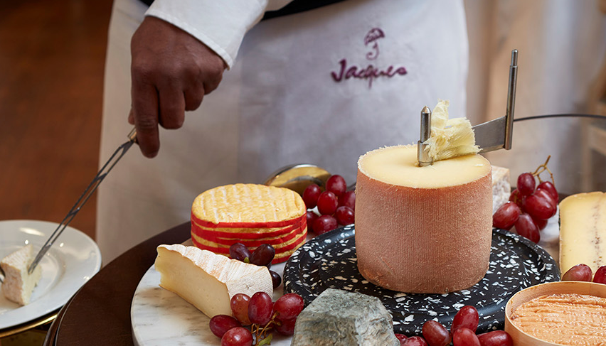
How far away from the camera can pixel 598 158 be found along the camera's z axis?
0.96m

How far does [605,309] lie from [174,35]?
1.75 feet

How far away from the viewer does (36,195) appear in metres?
2.98

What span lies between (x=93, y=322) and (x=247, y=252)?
0.16 meters

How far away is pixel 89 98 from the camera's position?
3970mm

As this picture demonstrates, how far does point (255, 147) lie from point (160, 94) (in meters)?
0.36

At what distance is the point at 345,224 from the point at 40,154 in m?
2.60

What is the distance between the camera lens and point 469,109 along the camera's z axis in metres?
2.57

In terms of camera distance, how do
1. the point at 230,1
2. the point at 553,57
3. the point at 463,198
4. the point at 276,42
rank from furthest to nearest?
the point at 553,57 → the point at 276,42 → the point at 230,1 → the point at 463,198

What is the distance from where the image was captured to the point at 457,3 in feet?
4.50

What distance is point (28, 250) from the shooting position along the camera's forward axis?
954 millimetres

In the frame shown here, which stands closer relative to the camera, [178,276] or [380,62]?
[178,276]

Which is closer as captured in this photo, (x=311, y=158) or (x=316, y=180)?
(x=316, y=180)

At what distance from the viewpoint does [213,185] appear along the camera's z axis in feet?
4.28

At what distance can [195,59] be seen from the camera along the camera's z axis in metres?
0.95

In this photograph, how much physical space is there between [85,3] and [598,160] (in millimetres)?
4944

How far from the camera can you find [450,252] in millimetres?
769

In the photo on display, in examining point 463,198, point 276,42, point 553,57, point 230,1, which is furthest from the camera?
point 553,57

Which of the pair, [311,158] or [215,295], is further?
[311,158]

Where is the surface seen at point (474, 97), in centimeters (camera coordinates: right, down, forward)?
(52, -23, 255)

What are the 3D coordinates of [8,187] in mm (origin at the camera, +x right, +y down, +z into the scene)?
(-1032, 54, 3053)

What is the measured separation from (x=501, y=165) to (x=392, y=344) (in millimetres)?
478

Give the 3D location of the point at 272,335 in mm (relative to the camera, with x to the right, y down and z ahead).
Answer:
(-27, 144, 753)
